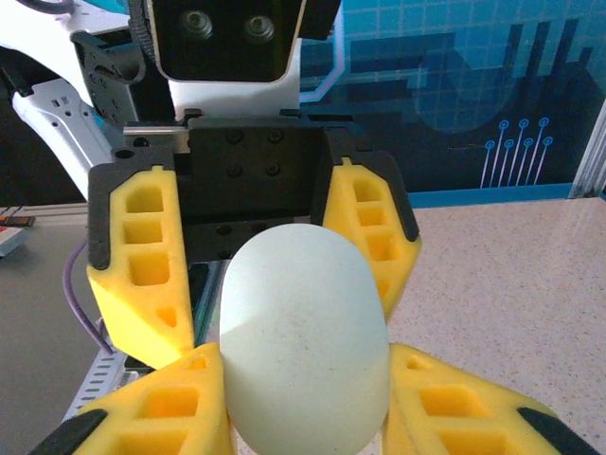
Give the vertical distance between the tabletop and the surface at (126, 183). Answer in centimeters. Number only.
36.0

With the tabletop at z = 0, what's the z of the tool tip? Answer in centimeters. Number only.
33.0

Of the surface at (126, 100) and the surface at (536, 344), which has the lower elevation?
surface at (536, 344)

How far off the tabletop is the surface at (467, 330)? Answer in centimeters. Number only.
0.0

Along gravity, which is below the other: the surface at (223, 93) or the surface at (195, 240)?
surface at (195, 240)

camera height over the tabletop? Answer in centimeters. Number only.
41.3

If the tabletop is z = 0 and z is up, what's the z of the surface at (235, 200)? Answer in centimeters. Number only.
33.3

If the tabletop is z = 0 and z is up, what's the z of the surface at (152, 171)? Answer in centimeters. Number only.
36.1

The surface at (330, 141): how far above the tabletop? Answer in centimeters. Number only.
35.4

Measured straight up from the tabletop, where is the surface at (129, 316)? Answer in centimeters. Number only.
34.0

